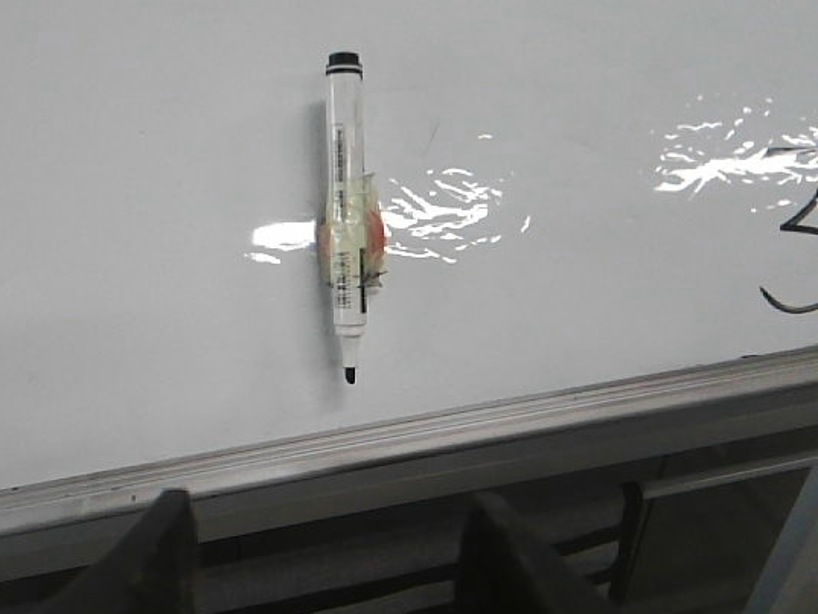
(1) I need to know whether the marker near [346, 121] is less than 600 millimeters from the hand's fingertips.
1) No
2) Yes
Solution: 2
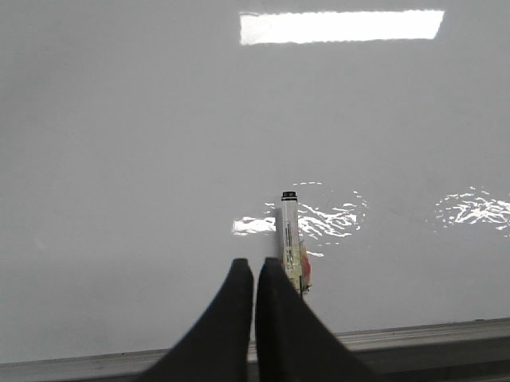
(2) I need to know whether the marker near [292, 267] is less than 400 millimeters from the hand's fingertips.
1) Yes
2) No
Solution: 1
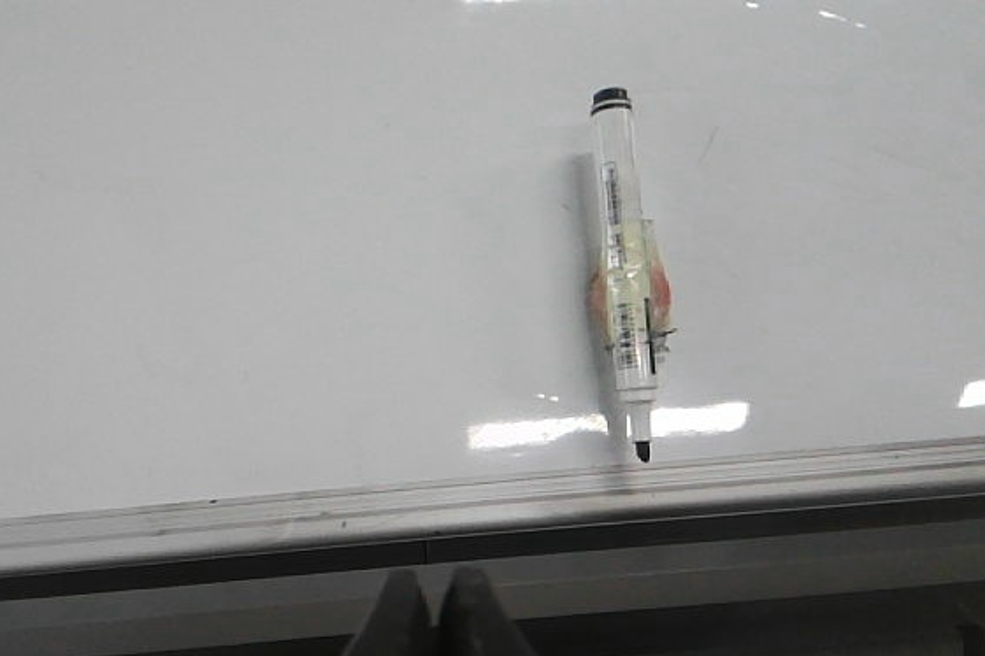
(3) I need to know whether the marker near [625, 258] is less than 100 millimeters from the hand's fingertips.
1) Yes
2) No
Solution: 2
